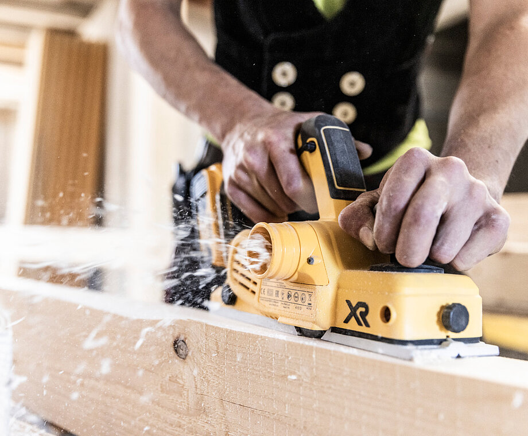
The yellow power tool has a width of 0.148 meters.
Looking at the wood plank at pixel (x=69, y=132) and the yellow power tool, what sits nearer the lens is the yellow power tool.
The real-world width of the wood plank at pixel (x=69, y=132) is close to 0.194 meters.
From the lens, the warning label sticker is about 0.585 meters away.
